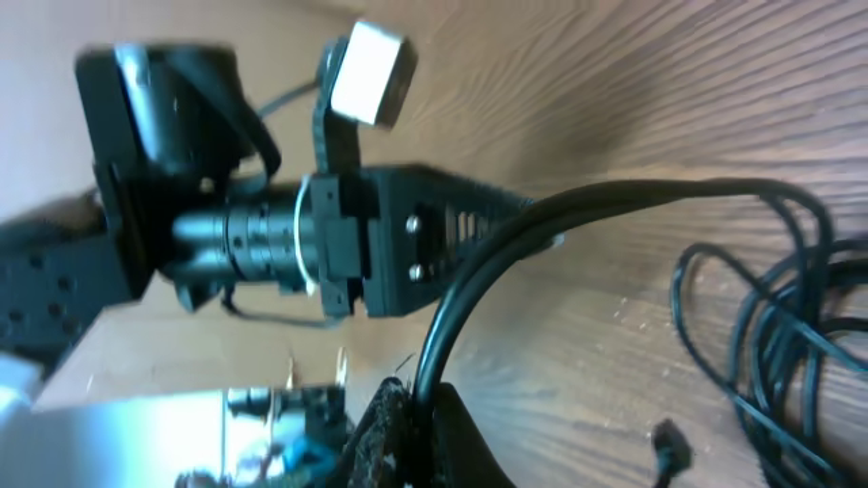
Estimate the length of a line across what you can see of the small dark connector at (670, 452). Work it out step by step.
Physical size ≈ 2.0 cm
Edge pixels: (656, 453), (692, 452)
Size in pixels = √((692 - 656)² + (453 - 452)²) = 36 px
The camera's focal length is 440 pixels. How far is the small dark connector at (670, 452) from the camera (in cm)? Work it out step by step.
Depth = focal length × physical size / size in pixels = 440 × 2.0 / 36 = 24.4 cm
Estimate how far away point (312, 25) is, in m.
0.874
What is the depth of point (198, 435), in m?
2.242
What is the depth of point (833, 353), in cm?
18.0
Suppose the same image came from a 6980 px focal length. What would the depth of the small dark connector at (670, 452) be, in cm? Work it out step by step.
Depth = focal length × physical size / size in pixels = 6980 × 2.0 / 36 = 387.8 cm
